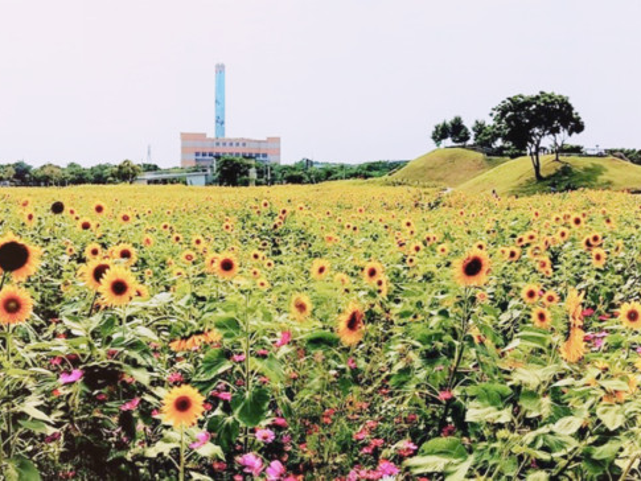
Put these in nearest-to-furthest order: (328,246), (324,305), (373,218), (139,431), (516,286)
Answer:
(139,431) < (324,305) < (516,286) < (328,246) < (373,218)

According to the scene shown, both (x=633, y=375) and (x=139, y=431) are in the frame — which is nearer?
(x=633, y=375)

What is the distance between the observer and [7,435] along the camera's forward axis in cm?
220

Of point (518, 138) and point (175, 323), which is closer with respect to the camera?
point (175, 323)

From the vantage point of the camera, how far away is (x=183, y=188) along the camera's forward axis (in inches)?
1411

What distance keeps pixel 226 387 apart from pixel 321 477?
0.79m

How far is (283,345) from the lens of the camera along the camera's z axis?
2763mm

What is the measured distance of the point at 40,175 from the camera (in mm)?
57900

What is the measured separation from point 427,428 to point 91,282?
5.69 feet

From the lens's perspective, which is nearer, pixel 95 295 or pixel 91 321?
pixel 91 321

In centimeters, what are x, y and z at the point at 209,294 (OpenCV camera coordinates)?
(-60, 29, 328)

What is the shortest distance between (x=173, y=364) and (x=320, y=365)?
0.92 metres

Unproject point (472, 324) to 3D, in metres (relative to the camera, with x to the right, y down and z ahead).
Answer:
(0.70, 0.39, 2.78)

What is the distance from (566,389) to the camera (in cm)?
238

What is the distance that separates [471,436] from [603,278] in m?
3.07

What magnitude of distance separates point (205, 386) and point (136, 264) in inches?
129

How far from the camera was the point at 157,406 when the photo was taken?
2.26 m

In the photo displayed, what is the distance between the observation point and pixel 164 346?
113 inches

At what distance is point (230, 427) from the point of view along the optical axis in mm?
2258

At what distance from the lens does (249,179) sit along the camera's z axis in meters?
69.2

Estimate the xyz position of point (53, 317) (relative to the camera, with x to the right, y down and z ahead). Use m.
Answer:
(-1.95, 0.57, 4.41)

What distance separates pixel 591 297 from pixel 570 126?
41578 mm

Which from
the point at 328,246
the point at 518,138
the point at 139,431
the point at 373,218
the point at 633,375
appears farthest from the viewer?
the point at 518,138
